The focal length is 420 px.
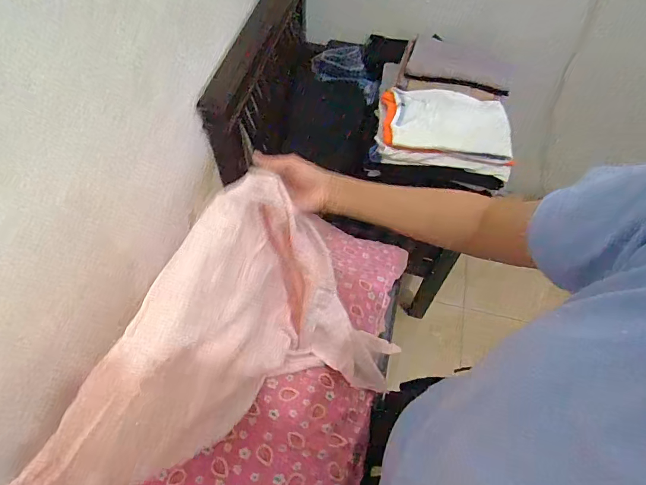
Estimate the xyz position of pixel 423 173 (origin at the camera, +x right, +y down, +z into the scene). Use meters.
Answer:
(0.244, -0.168, 1.013)

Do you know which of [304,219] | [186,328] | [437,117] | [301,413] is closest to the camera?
[186,328]

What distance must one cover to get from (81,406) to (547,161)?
3.163ft

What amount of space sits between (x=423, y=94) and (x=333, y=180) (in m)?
0.600

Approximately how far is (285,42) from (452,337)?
112.3 centimetres

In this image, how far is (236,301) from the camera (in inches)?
23.61

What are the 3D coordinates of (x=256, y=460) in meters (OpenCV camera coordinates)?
(-0.106, 0.350, 0.670)

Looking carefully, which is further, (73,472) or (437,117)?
(437,117)

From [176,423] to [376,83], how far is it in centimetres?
112.1

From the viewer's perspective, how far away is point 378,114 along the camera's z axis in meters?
1.134

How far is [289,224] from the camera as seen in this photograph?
0.616 meters

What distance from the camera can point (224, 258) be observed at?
1.857 feet

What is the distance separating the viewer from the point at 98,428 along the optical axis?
426mm

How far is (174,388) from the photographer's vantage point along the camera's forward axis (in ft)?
1.678

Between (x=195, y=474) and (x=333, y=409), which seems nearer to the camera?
(x=195, y=474)

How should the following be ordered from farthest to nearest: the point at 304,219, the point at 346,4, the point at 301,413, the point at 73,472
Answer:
the point at 346,4 → the point at 301,413 → the point at 304,219 → the point at 73,472

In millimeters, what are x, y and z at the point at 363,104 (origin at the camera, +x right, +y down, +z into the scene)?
(126, -435, 1317)

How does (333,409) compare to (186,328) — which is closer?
(186,328)

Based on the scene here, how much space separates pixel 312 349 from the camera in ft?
2.453

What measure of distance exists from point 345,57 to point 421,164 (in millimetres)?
546

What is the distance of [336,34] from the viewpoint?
4.623ft

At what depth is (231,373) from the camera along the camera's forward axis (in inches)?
23.75

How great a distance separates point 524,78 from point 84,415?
4.237ft
